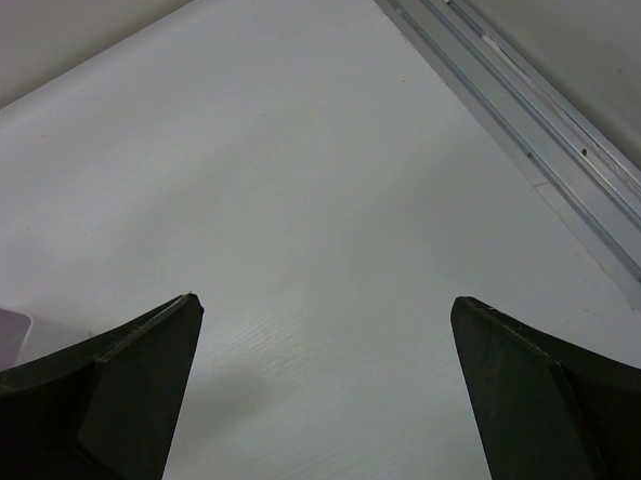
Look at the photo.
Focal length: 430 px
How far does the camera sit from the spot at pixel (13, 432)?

Approximately 6.2 centimetres.

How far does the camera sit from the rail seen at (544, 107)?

Approximately 41.0 centimetres.

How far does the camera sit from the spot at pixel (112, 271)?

Approximately 43.3 centimetres.

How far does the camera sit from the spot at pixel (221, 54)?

Approximately 51.7 centimetres.

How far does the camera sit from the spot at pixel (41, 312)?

Approximately 43.4 centimetres.

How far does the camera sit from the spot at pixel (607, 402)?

Approximately 6.6 centimetres.

